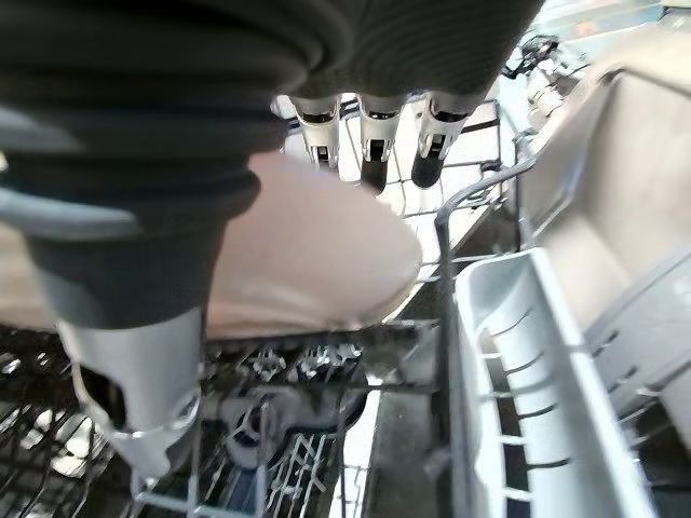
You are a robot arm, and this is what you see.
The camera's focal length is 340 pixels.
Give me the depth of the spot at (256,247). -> 8.4 centimetres.
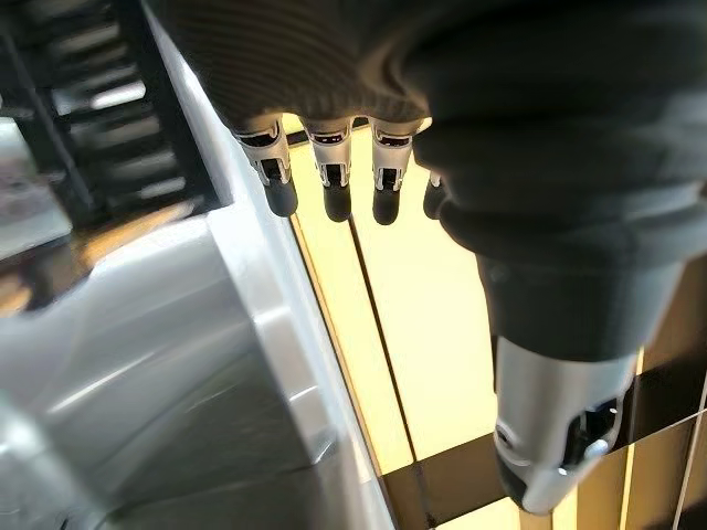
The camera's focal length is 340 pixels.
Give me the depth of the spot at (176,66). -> 16.4 centimetres.
